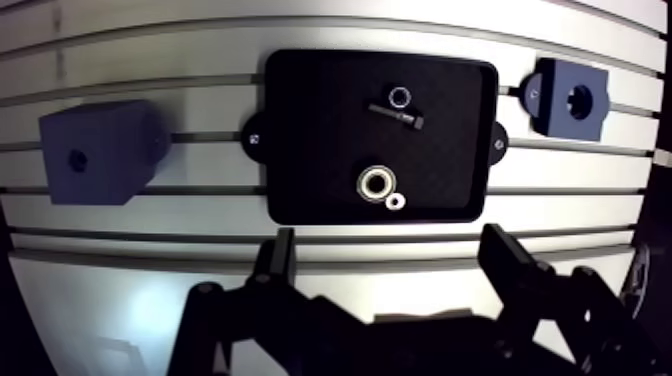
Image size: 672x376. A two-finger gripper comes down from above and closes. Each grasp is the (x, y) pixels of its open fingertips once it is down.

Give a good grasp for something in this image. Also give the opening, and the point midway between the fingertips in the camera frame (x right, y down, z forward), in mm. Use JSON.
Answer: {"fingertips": [[561, 142], [572, 55]], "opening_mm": 90, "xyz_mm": [246, -93, 318]}

